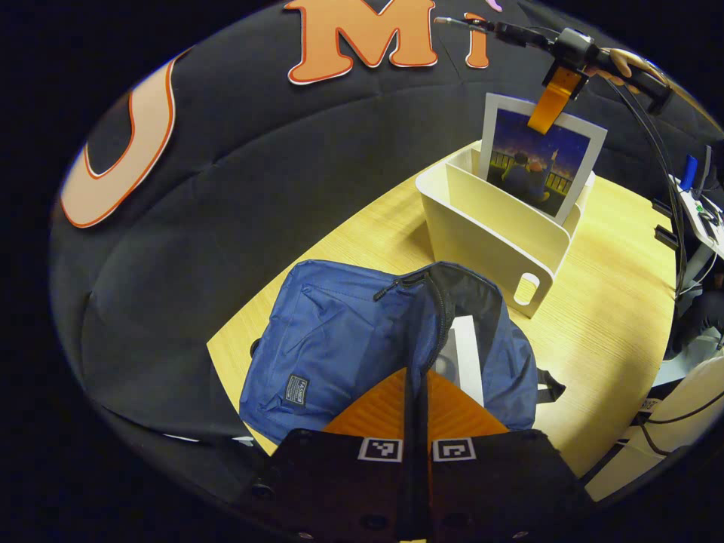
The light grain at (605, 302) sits 0.264m from the camera.
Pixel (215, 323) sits 0.501m from the camera.
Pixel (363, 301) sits 0.343m from the camera.
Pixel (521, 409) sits 0.198m from the camera.
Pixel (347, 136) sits 0.422m from the camera.
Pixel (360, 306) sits 0.339m from the camera.
